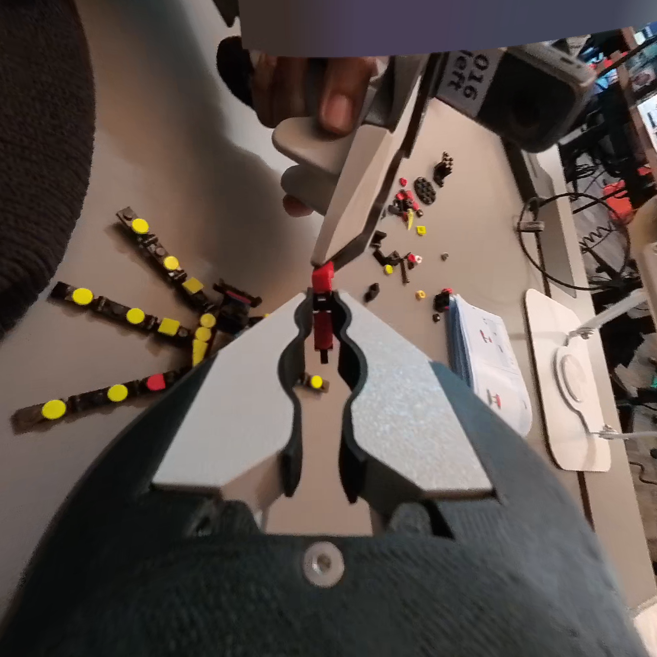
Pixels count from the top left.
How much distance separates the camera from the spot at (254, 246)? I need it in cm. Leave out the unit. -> 23.8
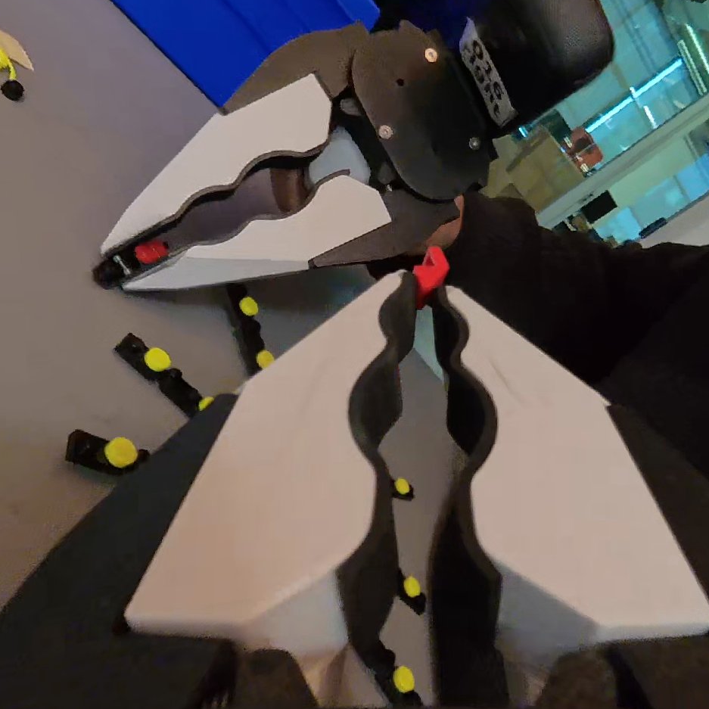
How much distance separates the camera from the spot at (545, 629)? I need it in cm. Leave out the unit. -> 6.6
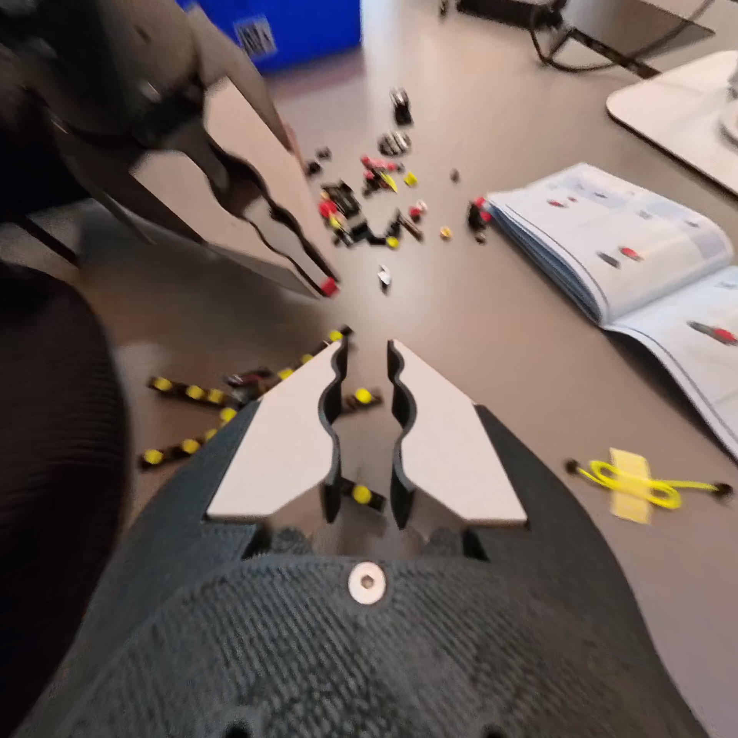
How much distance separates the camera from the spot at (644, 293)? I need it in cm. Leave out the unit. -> 20.0
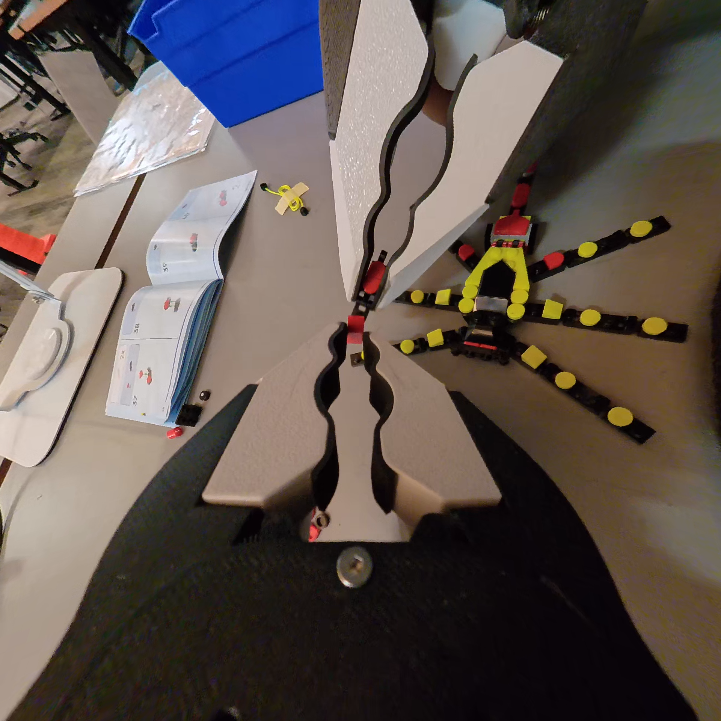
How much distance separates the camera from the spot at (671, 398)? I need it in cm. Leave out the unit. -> 13.2
